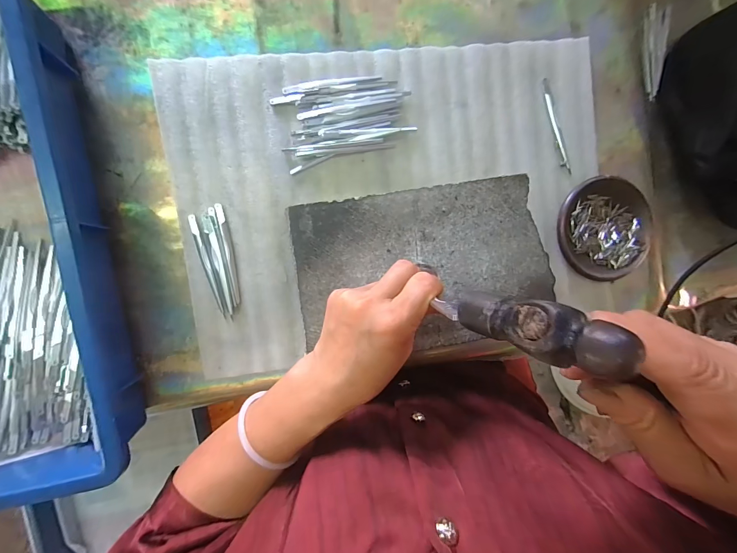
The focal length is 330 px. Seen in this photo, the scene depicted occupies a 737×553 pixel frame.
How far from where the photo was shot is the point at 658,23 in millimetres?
395

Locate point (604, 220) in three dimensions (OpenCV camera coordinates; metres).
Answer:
(0.273, -0.064, 0.379)

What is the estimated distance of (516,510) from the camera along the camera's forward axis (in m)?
0.21

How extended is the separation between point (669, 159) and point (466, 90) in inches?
10.69

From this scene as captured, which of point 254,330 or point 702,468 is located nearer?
point 702,468

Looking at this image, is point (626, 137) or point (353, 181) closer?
point (353, 181)

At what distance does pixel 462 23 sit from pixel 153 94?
33.0 centimetres

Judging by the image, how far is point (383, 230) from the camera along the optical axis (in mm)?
300

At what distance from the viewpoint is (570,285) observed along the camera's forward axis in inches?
14.94

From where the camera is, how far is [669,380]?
121 mm

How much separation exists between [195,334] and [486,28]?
455mm

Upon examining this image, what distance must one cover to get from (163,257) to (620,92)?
53.6 centimetres

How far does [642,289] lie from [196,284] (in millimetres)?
511

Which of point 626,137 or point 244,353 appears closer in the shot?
point 244,353

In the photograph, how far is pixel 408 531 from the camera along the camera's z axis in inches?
8.05

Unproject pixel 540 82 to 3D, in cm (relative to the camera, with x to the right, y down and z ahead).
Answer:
(19.2, -21.6, 36.6)

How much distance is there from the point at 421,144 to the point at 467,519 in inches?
12.92

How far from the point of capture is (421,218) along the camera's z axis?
11.93 inches

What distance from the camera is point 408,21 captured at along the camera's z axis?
1.150ft

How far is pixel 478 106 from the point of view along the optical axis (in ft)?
1.18

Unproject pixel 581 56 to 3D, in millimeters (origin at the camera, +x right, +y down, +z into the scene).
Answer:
(238, -247, 367)

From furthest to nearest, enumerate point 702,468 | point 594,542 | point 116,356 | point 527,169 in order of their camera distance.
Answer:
1. point 527,169
2. point 116,356
3. point 594,542
4. point 702,468

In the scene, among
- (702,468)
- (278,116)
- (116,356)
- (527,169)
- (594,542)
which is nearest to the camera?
(702,468)
